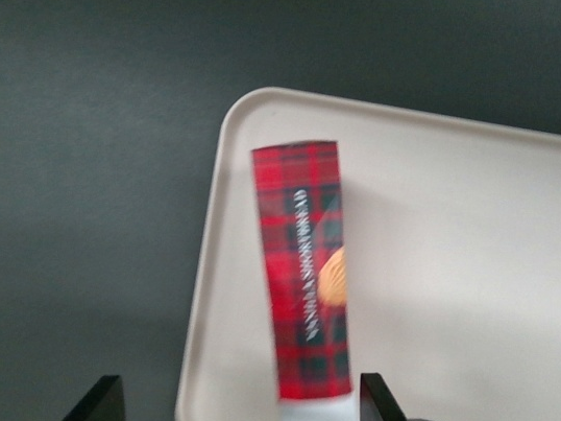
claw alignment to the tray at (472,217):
right by 15.9 cm / up by 5.2 cm
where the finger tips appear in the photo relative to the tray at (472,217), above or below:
below
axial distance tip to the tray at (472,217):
13.4 cm
